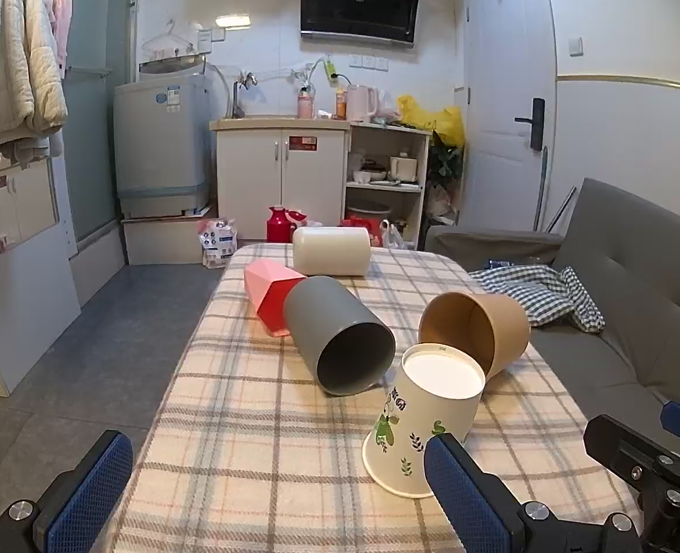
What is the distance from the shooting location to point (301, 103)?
188.8cm

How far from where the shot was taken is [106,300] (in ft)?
4.68

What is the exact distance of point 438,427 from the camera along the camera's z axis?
17.9 cm

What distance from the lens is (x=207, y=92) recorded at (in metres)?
1.83

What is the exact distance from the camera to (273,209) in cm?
168.3

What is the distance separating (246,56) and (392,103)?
3.142 feet

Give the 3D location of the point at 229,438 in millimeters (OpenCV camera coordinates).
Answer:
(-76, 114, 224)

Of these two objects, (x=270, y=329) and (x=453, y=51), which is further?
(x=453, y=51)

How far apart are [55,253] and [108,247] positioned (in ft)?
1.78

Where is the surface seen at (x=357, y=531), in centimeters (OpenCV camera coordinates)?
(1.6, 14.5, 16.9)

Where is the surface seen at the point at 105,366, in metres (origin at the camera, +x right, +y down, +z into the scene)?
(-0.788, 0.288, 0.995)

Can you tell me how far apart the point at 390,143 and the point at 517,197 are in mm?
869

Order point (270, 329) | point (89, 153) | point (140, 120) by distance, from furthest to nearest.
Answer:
point (140, 120)
point (89, 153)
point (270, 329)

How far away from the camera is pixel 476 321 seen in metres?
0.36

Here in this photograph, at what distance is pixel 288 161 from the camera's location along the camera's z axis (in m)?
1.88

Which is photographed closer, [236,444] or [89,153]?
[236,444]

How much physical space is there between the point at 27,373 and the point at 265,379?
1.20 meters

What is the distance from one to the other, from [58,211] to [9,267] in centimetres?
41.4

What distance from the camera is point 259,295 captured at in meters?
0.34

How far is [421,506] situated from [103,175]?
2017 millimetres

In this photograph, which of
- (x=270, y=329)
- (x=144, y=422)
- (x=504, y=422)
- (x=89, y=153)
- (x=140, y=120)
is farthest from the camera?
(x=140, y=120)

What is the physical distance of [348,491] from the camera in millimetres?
197

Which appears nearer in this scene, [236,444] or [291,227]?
[236,444]
